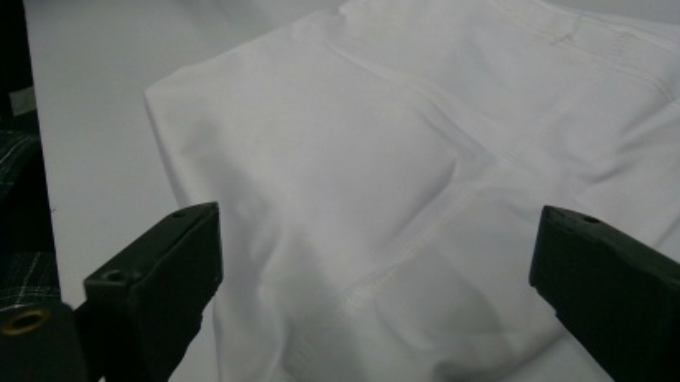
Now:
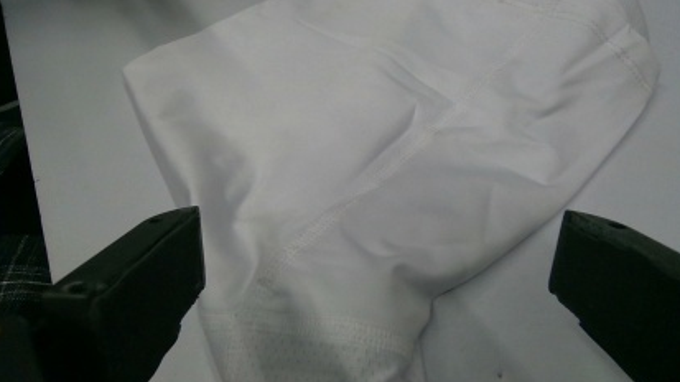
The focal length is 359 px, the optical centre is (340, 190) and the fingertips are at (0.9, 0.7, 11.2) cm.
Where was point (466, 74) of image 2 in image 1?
[512, 127]
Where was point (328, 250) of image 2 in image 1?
[362, 336]
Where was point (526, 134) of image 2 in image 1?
[576, 201]
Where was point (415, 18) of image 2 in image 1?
[457, 55]
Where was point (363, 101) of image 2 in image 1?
[398, 148]
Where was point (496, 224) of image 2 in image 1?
[543, 309]
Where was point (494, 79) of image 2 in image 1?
[543, 135]
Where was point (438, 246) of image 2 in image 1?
[482, 336]
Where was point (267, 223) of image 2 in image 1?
[295, 291]
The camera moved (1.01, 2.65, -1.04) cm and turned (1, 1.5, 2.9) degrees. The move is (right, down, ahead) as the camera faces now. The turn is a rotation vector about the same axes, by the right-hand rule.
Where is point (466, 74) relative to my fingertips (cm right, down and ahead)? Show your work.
Match in image 1: (512, 127)
Lens distortion: small
Corrected for the turn = (512, 127) rotated by (-1, -1.5, -2.9) degrees = (497, 126)
Disparity in y = 126 - 74 = 52 px
Pixels from centre = 126 - 190 = -64 px
Depth = (focal length * move down - pixels from centre * move ahead) / disparity = (359 * 2.65 - (-64) * (-1.04)) / 52 = (951.35 - 66.56) / 52 = 884.79 / 52 = 17.0 cm
Right of the camera = (x - centre x) * depth / focal length = (466 - 340) * 17.0 / 359 = 6.0 cm
Down from the camera = (y - centre y) * depth / focal length = (74 - 190) * 17.0 / 359 = -5.5 cm
From the fingertips = (right, down, depth) - fingertips = (6.0, -5.5, 17.0) - (0.9, 0.7, 11.2) = (5.1, -6.2, 5.8) cm
If I closed now, would that point be between the fingertips? no
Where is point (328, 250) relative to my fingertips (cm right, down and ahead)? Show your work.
Match in image 1: (362, 336)
Lens distortion: small
Corrected for the turn = (362, 336) rotated by (-1, -1.5, -2.9) degrees = (360, 342)
Disparity in y = 342 - 250 = 92 px
Pixels from centre = 342 - 190 = 152 px
Depth = (focal length * move down - pixels from centre * move ahead) / disparity = (359 * 2.65 - 152 * (-1.04)) / 92 = (951.35 - (-158.08)) / 92 = 1109.43 / 92 = 12.1 cm
Right of the camera = (x - centre x) * depth / focal length = (328 - 340) * 12.1 / 359 = -0.4 cm
Down from the camera = (y - centre y) * depth / focal length = (250 - 190) * 12.1 / 359 = 2.0 cm
From the fingertips = (right, down, depth) - fingertips = (-0.4, 2.0, 12.1) - (0.9, 0.7, 11.2) = (-1.3, 1.3, 0.9) cm
If I closed now, would that point be between the fingertips? maybe
